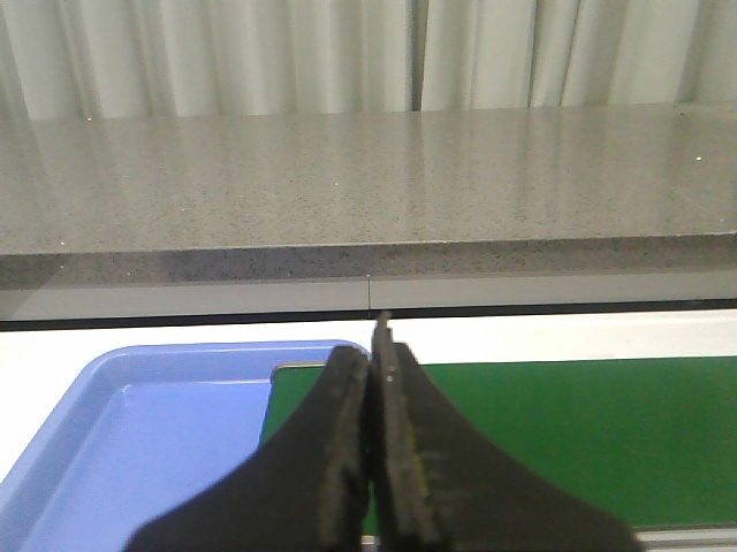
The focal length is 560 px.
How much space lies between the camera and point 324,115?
116.2 cm

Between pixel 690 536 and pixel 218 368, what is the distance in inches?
15.44

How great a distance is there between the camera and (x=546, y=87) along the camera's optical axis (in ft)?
3.81

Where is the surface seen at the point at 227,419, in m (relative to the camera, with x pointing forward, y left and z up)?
(0.490, 0.123, -0.146)

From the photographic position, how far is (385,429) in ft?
0.29

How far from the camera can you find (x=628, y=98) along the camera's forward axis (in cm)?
119.2

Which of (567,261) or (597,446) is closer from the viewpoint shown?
(597,446)

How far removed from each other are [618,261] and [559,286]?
0.07 metres

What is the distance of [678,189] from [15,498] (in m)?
0.73

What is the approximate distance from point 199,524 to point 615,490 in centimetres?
33.5

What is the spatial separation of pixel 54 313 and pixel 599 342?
0.59m

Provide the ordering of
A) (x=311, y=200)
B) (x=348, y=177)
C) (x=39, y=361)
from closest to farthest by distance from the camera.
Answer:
(x=39, y=361) < (x=311, y=200) < (x=348, y=177)

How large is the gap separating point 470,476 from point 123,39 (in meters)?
1.24

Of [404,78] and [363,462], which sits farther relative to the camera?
[404,78]

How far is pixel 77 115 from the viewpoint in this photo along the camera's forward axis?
119.0 centimetres

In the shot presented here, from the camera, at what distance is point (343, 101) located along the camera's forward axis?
1.17 metres

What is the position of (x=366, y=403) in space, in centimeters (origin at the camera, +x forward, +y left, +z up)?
(10.5, 0.1, -2.8)

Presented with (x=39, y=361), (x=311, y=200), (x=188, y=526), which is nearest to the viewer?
(x=188, y=526)

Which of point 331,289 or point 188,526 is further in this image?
point 331,289

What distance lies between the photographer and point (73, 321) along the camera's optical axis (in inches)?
25.07

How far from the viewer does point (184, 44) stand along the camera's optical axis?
1.12m

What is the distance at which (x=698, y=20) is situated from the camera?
1.12 meters

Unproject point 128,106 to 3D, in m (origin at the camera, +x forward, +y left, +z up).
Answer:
(1.174, 0.497, 0.298)
